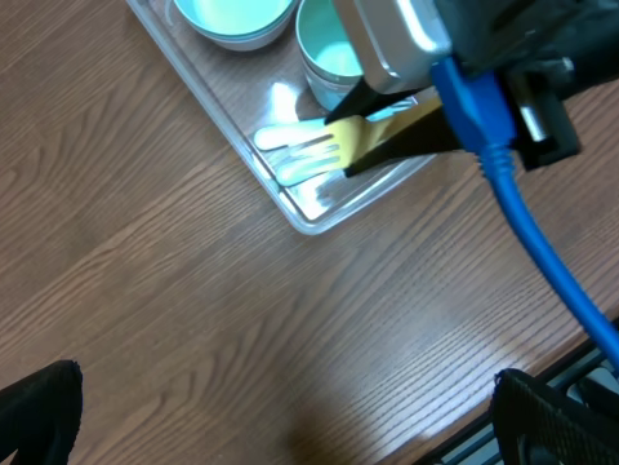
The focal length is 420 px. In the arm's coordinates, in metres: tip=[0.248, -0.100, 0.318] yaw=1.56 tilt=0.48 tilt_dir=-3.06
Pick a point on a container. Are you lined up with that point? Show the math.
Container: at (249, 85)
Going straight down, the gripper lands at: (302, 273)
Offset right in the image ≈ -0.056 m
Offset up in the image ≈ 0.190 m
Image right, in the arm's axes = (cos(yaw), sin(yaw)) = (cos(1.56), sin(1.56)) = (0.011, 1.000)
Image up, in the arm's axes = (-sin(yaw), cos(yaw)) = (-1.000, 0.011)
Move = offset right × image right + offset up × image up = -0.056 × (0.011, 1.000) + 0.190 × (-1.000, 0.011) = (-0.191, -0.054) m
New position = tip + move = (0.248, -0.100) + (-0.191, -0.054) = (0.057, -0.154) m
Length of the move = √((-0.191)² + (-0.054)²) = 0.198 m
Lined up (within 0.02 m)? 0.198 ≥ 0.02, so no
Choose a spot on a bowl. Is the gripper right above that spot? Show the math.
Bowl: at (323, 39)
Going straight down, the gripper lands at: (302, 273)
Offset right in the image ≈ 0.017 m
Offset up in the image ≈ 0.202 m
Image right, in the arm's axes = (cos(yaw), sin(yaw)) = (cos(1.56), sin(1.56)) = (0.011, 1.000)
Image up, in the arm's axes = (-sin(yaw), cos(yaw)) = (-1.000, 0.011)
Move = offset right × image right + offset up × image up = 0.017 × (0.011, 1.000) + 0.202 × (-1.000, 0.011) = (-0.202, 0.019) m
New position = tip + move = (0.248, -0.100) + (-0.202, 0.019) = (0.046, -0.081) m
Length of the move = √((-0.202)² + 0.019²) = 0.203 m
Lined up (within 0.02 m)? 0.203 ≥ 0.02, so no
